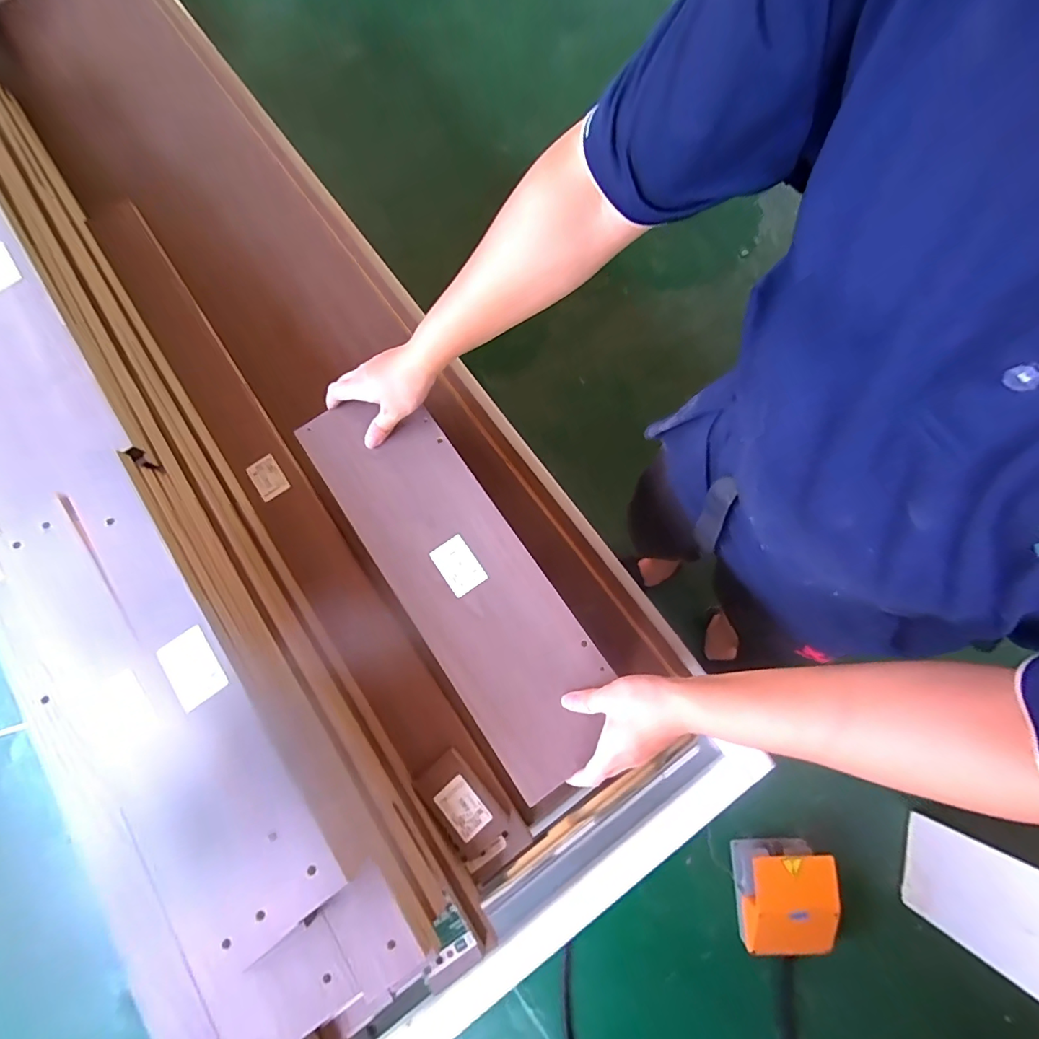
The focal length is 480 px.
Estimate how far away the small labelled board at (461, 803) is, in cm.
55.4
